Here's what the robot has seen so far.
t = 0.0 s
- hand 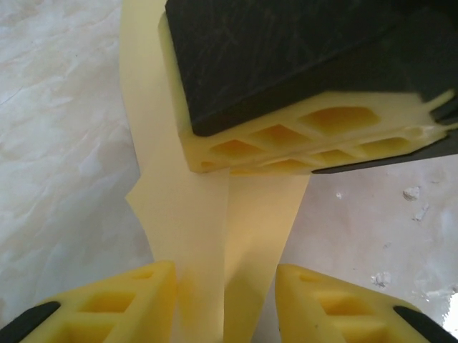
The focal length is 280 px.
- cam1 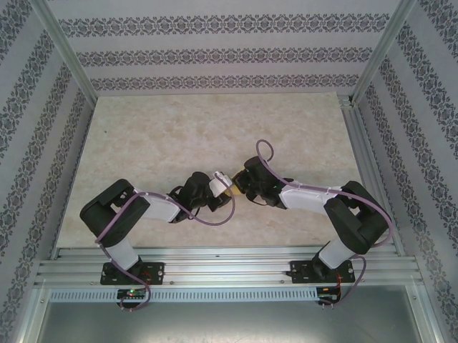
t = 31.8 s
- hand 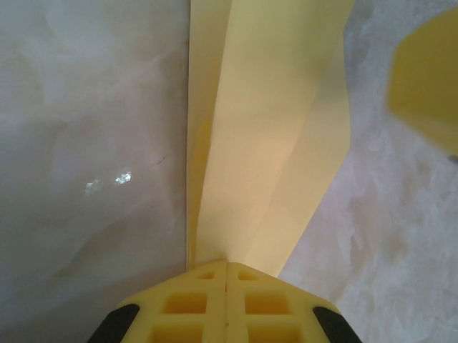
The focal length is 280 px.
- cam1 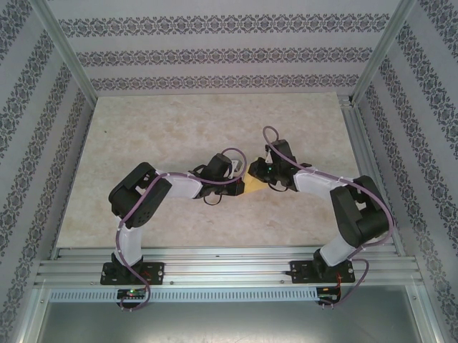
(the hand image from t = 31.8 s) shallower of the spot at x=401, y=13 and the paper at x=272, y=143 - The paper at x=272, y=143
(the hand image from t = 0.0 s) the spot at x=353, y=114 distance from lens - 52 mm
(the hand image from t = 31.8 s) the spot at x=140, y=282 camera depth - 82 mm
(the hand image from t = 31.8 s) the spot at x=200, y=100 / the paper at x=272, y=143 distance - 34 mm
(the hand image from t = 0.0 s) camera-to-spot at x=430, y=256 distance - 121 mm
